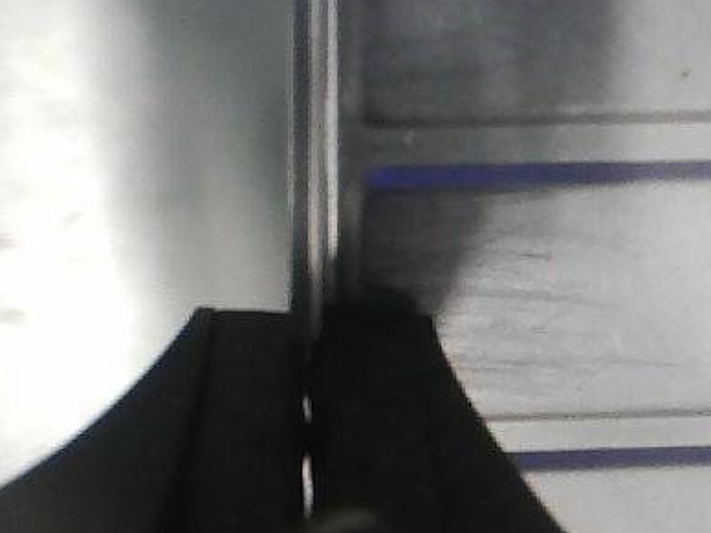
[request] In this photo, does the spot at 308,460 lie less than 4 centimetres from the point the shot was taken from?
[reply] nope
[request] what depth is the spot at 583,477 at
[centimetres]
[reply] approx. 15.0 centimetres
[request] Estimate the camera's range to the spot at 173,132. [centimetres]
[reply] approx. 24.0 centimetres
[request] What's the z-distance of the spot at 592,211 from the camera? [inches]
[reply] approx. 5.3 inches
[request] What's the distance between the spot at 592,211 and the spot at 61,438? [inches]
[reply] approx. 6.9 inches
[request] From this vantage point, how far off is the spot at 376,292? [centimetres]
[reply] approx. 13.1 centimetres
